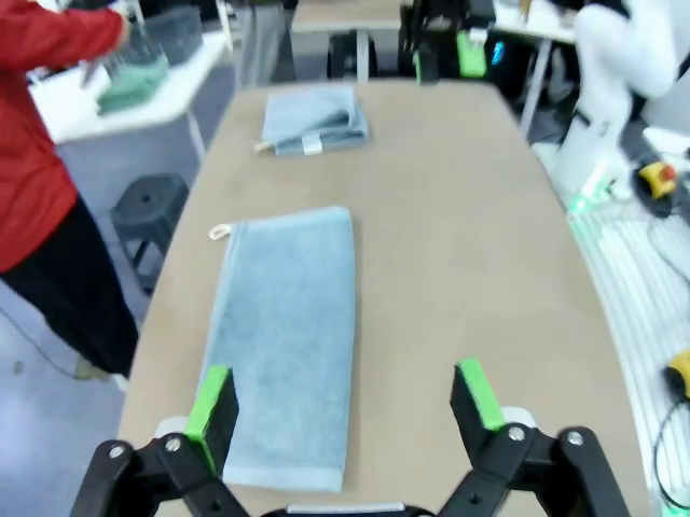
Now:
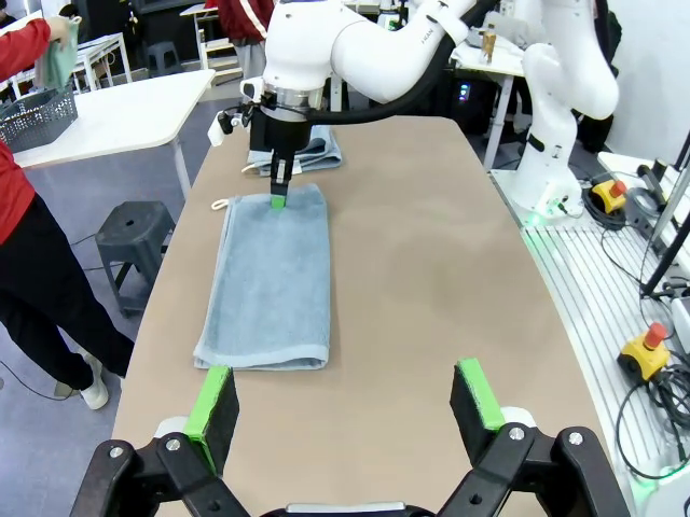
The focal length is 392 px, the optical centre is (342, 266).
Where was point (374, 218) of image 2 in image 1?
[405, 208]
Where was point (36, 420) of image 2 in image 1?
[55, 403]
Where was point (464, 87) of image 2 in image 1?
[497, 49]
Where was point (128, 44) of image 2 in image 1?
[145, 9]
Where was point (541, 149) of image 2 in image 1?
[589, 124]
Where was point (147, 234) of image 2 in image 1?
[163, 209]
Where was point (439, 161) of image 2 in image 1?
[478, 137]
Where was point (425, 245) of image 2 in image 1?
[464, 242]
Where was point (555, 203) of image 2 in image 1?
[602, 186]
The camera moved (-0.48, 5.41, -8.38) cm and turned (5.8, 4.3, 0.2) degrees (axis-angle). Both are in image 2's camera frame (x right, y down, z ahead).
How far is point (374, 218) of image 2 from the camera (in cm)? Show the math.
In image 1: (405, 208)
Lens distortion: small
Corrected for the turn = (405, 208) rotated by (-5.8, -4.3, -0.2) degrees = (375, 248)
Disparity in y = 248 - 218 = 30 px
Pixels from centre = 248 - 266 = -18 px
Depth = (focal length × move down - pixels from centre × move ahead) / disparity = (392 × 5.41 - (-18) × (-8.38)) / 30 = (2120.72 - 150.84) / 30 = 1969.88 / 30 = 65.7 cm
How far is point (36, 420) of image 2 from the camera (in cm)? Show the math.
In image 1: (55, 403)
Lens distortion: too large to triangulate
Depth ≈ 117.2 cm
